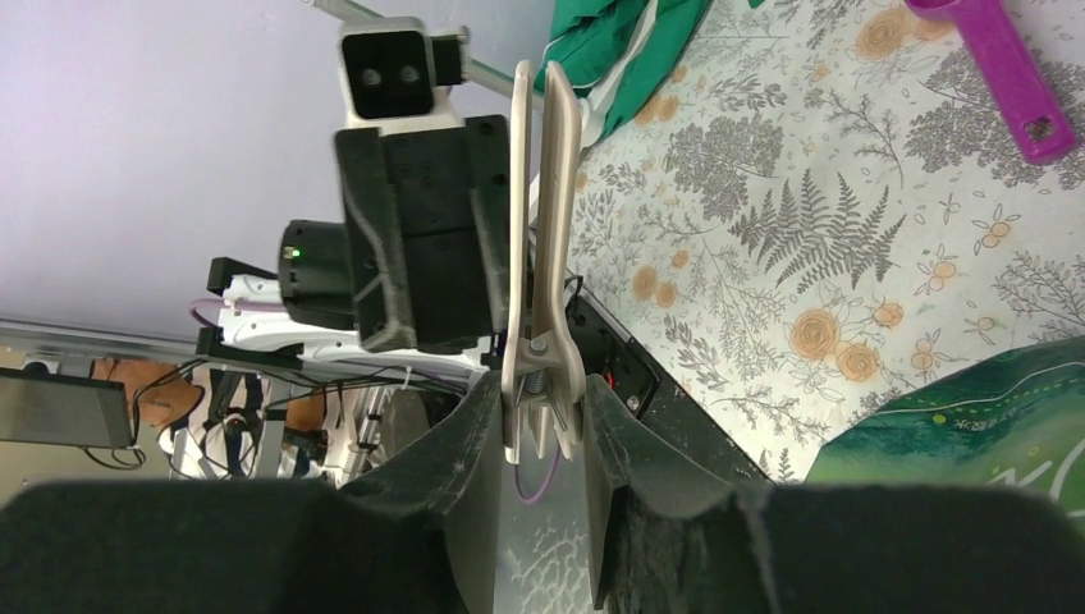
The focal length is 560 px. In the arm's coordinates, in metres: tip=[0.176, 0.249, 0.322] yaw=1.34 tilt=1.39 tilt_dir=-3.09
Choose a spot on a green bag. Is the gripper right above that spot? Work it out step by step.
Green bag: at (988, 429)
Going straight down, the gripper lands at: (544, 381)
Offset right in the image ≈ 0.029 m
Offset up in the image ≈ -0.002 m
Image right, in the arm's axes = (cos(yaw), sin(yaw)) = (cos(1.34), sin(1.34)) = (0.229, 0.973)
Image up, in the arm's axes = (-sin(yaw), cos(yaw)) = (-0.973, 0.229)
Move = offset right × image right + offset up × image up = 0.029 × (0.229, 0.973) + (-0.002) × (-0.973, 0.229) = (0.009, 0.028) m
Target = tip + move = (0.176, 0.249) + (0.009, 0.028) = (0.185, 0.277) m
Length of the move = √(0.009² + 0.028²) = 0.029 m
Lined up (within 0.02 m)? 0.029 ≥ 0.02, so no
